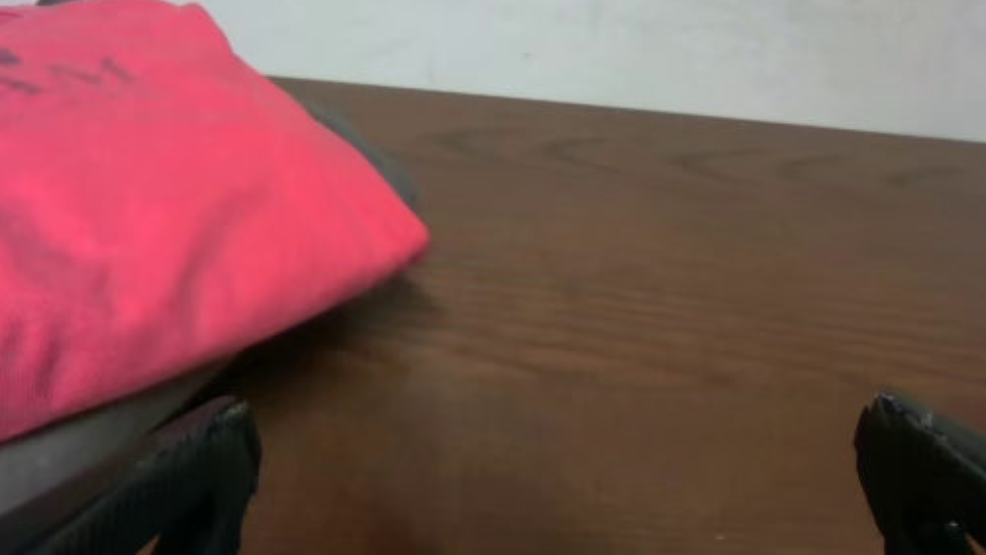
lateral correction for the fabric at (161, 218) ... Left.
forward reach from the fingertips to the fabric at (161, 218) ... 4.5 inches.
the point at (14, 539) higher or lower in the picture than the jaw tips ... Lower.
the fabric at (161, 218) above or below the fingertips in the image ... Above.
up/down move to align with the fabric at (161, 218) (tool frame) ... 0.9 inches down.
